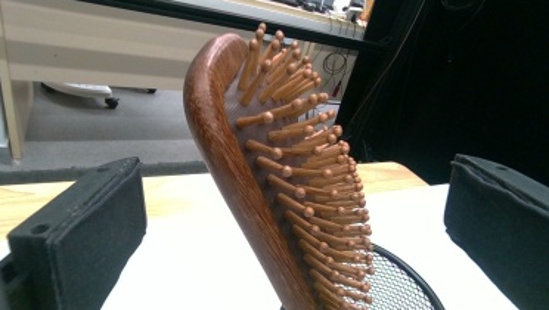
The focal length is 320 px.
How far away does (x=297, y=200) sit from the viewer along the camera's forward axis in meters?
0.084

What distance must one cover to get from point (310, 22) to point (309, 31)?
28.1 centimetres

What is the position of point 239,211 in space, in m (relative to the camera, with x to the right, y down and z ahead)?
(-0.010, 0.016, 0.091)

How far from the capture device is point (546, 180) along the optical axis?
1.059 meters

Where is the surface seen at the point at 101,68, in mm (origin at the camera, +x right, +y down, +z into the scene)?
(-649, -323, 1161)

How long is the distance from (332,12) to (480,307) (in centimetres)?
151.9

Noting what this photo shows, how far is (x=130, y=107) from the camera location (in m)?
1.770

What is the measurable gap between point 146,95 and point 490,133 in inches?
69.71

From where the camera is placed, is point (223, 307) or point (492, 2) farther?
point (492, 2)

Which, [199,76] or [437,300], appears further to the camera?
[437,300]

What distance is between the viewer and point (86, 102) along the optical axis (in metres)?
1.678

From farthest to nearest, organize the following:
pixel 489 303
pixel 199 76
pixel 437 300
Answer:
pixel 489 303, pixel 437 300, pixel 199 76

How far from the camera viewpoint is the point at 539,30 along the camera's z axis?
3.409ft

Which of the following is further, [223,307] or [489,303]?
[489,303]

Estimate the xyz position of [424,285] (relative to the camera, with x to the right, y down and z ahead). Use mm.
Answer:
(86, 75, 188)

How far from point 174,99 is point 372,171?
5.555ft

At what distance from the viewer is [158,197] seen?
0.355 metres

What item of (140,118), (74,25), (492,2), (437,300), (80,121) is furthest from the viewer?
(140,118)

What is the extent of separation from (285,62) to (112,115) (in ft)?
5.815

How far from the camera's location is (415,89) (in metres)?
1.391

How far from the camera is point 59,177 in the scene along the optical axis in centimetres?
117.1

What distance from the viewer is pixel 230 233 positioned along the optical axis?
1.041 feet

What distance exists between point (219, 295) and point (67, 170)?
4.024 feet
